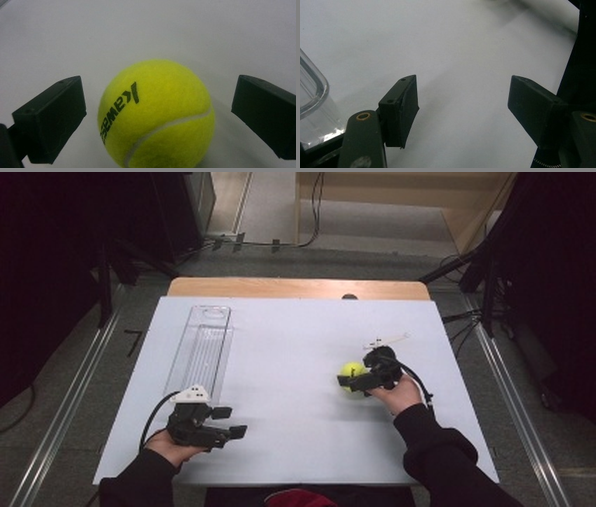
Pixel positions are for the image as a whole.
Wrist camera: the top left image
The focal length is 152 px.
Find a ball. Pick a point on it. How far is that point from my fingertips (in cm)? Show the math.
Where the fingertips would meet: at (159, 95), depth ≈ 11.2 cm
Ball: at (156, 113), depth ≈ 6.2 cm
Ahead = object depth - fingertip depth = 6.2 - 11.2 = -5.0 cm
Right of the fingertips ≈ -0.5 cm
Down from the fingertips ≈ 0.4 cm
Total distance = √(ahead² + right² + down²) = √((-5.0)² + (-0.5)² + 0.4²) = 5.0 cm
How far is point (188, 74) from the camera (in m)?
0.075
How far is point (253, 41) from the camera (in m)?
0.130
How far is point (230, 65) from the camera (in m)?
0.126
